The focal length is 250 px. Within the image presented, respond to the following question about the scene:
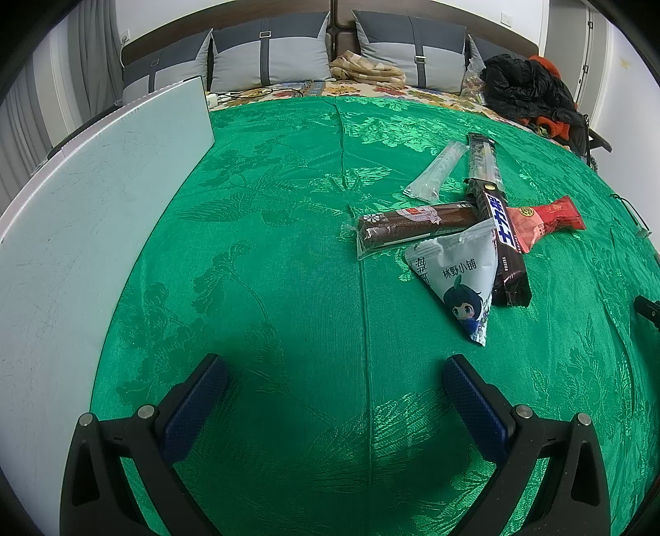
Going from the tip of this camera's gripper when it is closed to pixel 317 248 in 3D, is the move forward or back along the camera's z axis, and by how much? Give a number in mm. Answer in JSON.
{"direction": "forward", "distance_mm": 26}

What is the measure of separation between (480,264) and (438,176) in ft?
0.418

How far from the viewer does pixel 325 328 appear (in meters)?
0.125

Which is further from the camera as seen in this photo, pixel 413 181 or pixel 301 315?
pixel 413 181

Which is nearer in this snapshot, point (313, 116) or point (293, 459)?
point (293, 459)

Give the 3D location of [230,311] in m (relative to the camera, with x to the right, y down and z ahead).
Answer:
(-0.056, 0.016, 0.131)

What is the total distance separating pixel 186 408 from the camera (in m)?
0.069

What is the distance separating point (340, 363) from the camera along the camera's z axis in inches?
4.49

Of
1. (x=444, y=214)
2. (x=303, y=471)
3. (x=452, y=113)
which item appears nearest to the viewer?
(x=303, y=471)

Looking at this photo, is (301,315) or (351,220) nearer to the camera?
(301,315)

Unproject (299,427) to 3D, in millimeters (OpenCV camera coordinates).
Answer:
(-15, 62, 97)

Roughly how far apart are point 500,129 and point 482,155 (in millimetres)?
278

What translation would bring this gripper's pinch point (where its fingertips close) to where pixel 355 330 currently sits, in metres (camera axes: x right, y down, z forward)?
(0.011, -0.011, -0.007)

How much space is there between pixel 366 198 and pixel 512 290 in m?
0.125

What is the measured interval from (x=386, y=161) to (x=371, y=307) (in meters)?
0.168

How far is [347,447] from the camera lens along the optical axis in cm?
9.1

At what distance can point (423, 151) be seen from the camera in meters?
0.249

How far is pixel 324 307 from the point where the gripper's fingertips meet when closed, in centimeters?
2.3

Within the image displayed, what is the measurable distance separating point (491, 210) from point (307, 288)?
0.447 ft

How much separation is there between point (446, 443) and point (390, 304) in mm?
77

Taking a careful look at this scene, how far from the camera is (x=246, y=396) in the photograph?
0.104 m

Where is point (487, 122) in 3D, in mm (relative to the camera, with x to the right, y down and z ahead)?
(326, -339, 382)

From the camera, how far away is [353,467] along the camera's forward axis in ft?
0.281

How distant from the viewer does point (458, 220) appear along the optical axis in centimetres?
15.6

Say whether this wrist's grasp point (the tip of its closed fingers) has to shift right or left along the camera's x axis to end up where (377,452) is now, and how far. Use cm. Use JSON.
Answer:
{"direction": "right", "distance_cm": 1.9}

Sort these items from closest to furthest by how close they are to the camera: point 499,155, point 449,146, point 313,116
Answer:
1. point 449,146
2. point 499,155
3. point 313,116

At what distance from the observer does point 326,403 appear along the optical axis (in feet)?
0.338
